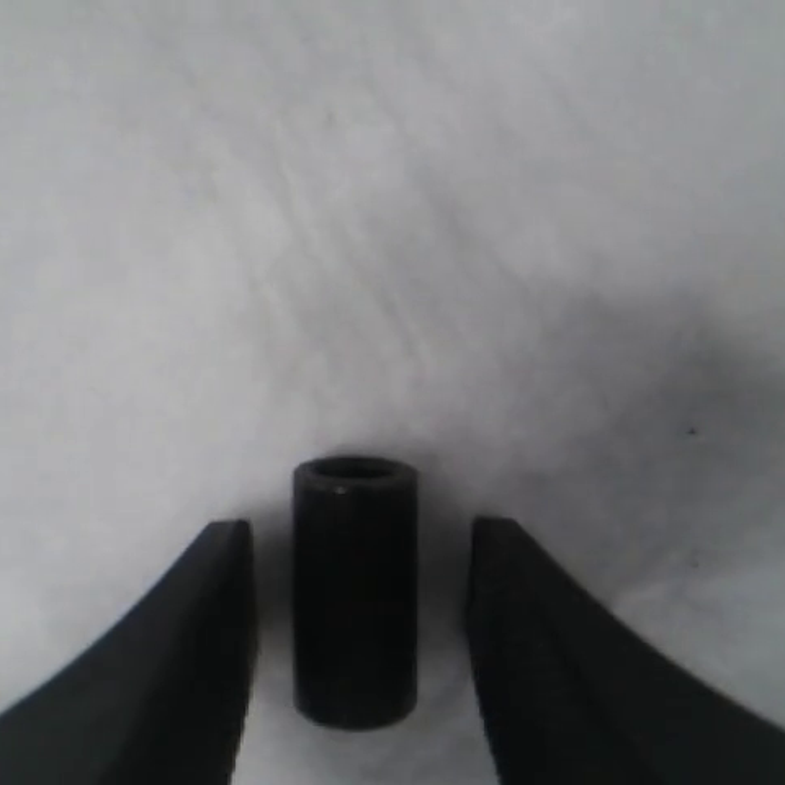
How much is the width of the sleeve?
1) 1.7 centimeters
2) 3.2 centimeters
Answer:
1
The sleeve — how long is it?
1) 3.8 centimeters
2) 5.5 centimeters
3) 2.6 centimeters
Answer:
1
